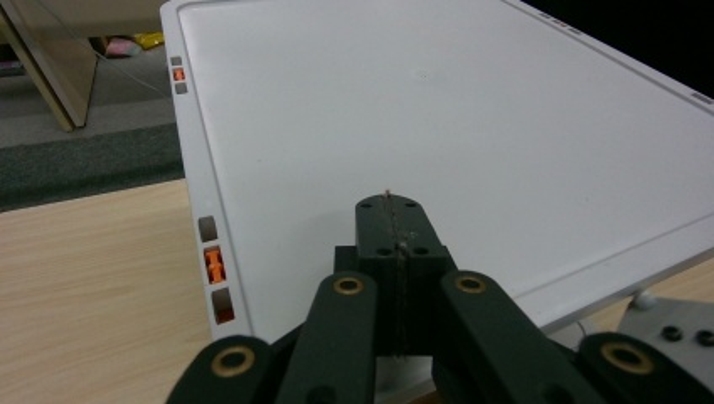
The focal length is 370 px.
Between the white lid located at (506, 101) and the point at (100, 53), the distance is 205.7 cm.
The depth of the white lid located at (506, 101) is 17.7 cm.
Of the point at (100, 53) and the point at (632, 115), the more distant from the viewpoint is the point at (100, 53).
